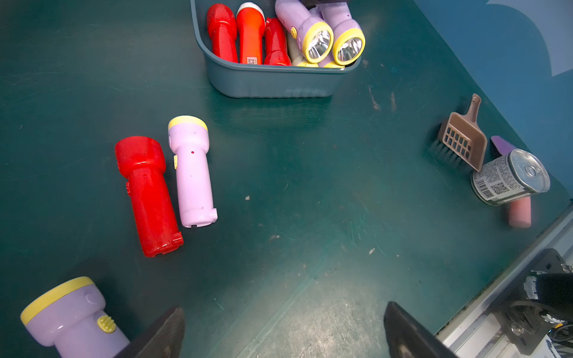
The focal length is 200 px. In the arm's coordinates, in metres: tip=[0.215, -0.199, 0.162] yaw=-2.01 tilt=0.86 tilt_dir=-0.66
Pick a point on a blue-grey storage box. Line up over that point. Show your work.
Blue-grey storage box: at (241, 81)
Where the gripper would land: (253, 280)
Gap right in the image ≈ -0.031 m
Gap up in the image ≈ 0.234 m
Image right, in the arm's axes = (cos(yaw), sin(yaw)) = (cos(-2.01), sin(-2.01)) = (-0.425, -0.905)
Image up, in the arm's axes = (-sin(yaw), cos(yaw)) = (0.905, -0.425)
Move = gap right · image right + gap up · image up = -0.031 · (-0.425, -0.905) + 0.234 · (0.905, -0.425) = (0.225, -0.071) m
Goal = tip + move = (0.215, -0.199) + (0.225, -0.071) = (0.440, -0.270) m
Length of the move = √(0.225² + (-0.071)²) = 0.236 m
Lined up before moving (within 0.02 m)? 0.236 ≥ 0.02, so no
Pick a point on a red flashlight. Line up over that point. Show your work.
Red flashlight: at (140, 157)
Where the gripper would land: (253, 280)
Gap right in the image ≈ -0.125 m
Gap up in the image ≈ 0.114 m
Image right, in the arm's axes = (cos(yaw), sin(yaw)) = (cos(-2.01), sin(-2.01)) = (-0.425, -0.905)
Image up, in the arm's axes = (-sin(yaw), cos(yaw)) = (0.905, -0.425)
Move = gap right · image right + gap up · image up = -0.125 · (-0.425, -0.905) + 0.114 · (0.905, -0.425) = (0.156, 0.065) m
Goal = tip + move = (0.215, -0.199) + (0.156, 0.065) = (0.371, -0.134) m
Length of the move = √(0.156² + 0.065²) = 0.169 m
Lined up before moving (within 0.02 m)? 0.169 ≥ 0.02, so no
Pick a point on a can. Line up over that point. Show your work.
Can: at (514, 177)
Where the gripper would land: (253, 280)
Gap right in the image ≈ 0.383 m
Gap up in the image ≈ 0.132 m
Image right, in the arm's axes = (cos(yaw), sin(yaw)) = (cos(-2.01), sin(-2.01)) = (-0.425, -0.905)
Image up, in the arm's axes = (-sin(yaw), cos(yaw)) = (0.905, -0.425)
Move = gap right · image right + gap up · image up = 0.383 · (-0.425, -0.905) + 0.132 · (0.905, -0.425) = (-0.043, -0.403) m
Goal = tip + move = (0.215, -0.199) + (-0.043, -0.403) = (0.172, -0.602) m
Length of the move = √((-0.043)² + (-0.403)²) = 0.405 m
Lined up before moving (within 0.02 m)? 0.405 ≥ 0.02, so no
